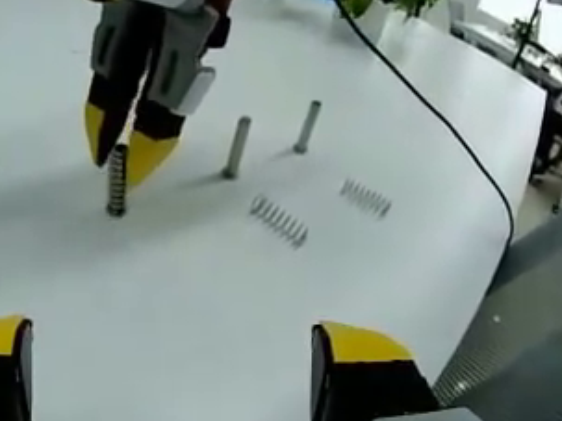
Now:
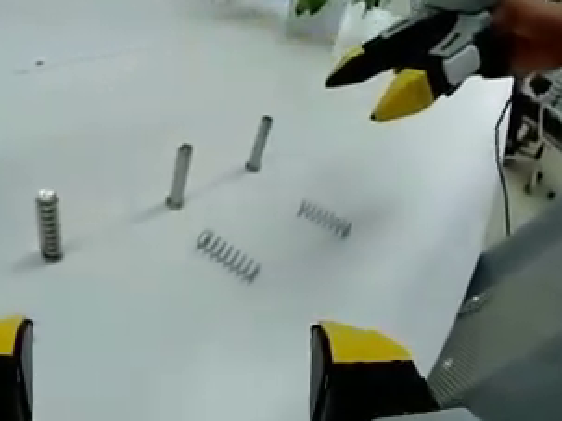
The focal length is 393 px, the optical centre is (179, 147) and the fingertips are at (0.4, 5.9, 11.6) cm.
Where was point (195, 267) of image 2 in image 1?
[247, 232]
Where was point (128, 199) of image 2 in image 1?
[187, 167]
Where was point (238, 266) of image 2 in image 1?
[288, 231]
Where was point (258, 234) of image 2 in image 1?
[305, 206]
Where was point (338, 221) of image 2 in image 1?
[378, 200]
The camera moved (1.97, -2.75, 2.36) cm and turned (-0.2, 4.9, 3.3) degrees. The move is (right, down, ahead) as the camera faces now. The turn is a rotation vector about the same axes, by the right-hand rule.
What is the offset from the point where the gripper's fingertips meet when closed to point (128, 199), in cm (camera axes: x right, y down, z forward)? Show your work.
Match in image 1: (187, 167)
Lens distortion: small
Without the rotation = (187, 167) rotated by (0.2, -4.9, -3.3) degrees = (154, 166)
Disparity in y = 166 − 199 = -33 px
Pixels from centre = 166 − 147 = 19 px
Depth = (focal length × move down − pixels from centre × move ahead) / disparity = (393 × (-2.75) − 19 × 2.36) / (-33) = (-1080.75 − 44.84) / (-33) = -1125.59 / (-33) = 34.1 cm
Right of the camera = (x − centre x) × depth / focal length = (128 − 179) × 34.1 / 393 = -4.4 cm
Down from the camera = (y − centre y) × depth / focal length = (199 − 147) × 34.1 / 393 = 4.5 cm
Offset = (right, down, depth) − fingertips = (-4.4, 4.5, 34.1) − (0.4, 5.9, 11.6) = (-4.8, -1.4, 22.5) cm
If I closed now, would that point be between the fingertips? no
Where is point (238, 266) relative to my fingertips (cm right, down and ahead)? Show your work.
Match in image 1: (288, 231)
Lens distortion: small
Without the rotation = (288, 231) rotated by (0.2, -4.9, -3.3) degrees = (257, 223)
Disparity in y = 223 − 266 = -43 px
Pixels from centre = 223 − 147 = 76 px
Depth = (focal length × move down − pixels from centre × move ahead) / disparity = (393 × (-2.75) − 76 × 2.36) / (-43) = (-1080.75 − 179.36) / (-43) = -1260.11 / (-43) = 29.3 cm
Right of the camera ≈ 4.5 cm
Down from the camera ≈ 9.2 cm
Offset = (right, down, depth) − fingertips = (4.5, 9.2, 29.3) − (0.4, 5.9, 11.6) = (4.1, 3.3, 17.7) cm
If I closed now, would that point be between the fingertips? no
